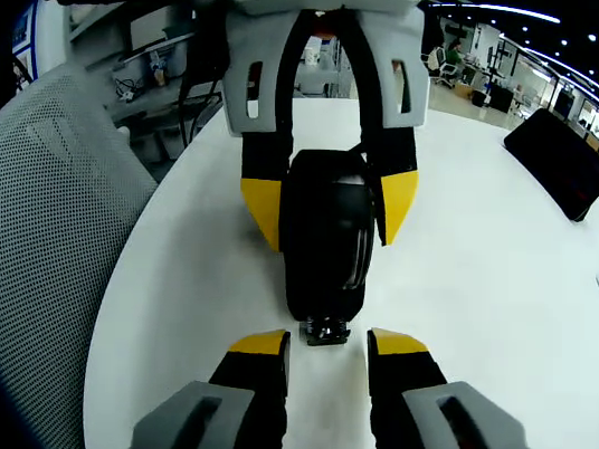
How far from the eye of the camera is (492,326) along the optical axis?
123mm

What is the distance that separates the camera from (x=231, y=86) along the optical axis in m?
0.093

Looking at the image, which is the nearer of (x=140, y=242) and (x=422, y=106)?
(x=422, y=106)

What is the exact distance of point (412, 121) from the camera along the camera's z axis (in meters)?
0.096

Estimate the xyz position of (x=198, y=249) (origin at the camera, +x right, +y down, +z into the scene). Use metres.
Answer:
(-0.084, 0.021, 0.185)

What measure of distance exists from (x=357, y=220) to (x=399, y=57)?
0.260 feet

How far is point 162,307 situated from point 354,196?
154mm

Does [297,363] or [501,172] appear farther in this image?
[501,172]

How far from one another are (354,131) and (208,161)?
0.207 m

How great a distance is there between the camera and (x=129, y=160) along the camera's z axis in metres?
0.218

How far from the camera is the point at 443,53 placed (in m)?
3.183

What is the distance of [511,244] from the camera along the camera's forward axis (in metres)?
0.173

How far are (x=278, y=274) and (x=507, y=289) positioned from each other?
197 millimetres

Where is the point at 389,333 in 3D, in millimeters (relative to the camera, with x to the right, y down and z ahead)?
(40, 50, 94)

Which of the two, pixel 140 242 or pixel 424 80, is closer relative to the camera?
pixel 424 80

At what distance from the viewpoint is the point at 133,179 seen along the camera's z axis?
0.734ft

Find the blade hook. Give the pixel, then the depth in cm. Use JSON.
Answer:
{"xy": [325, 332], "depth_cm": 12.4}

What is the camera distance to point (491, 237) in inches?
7.12
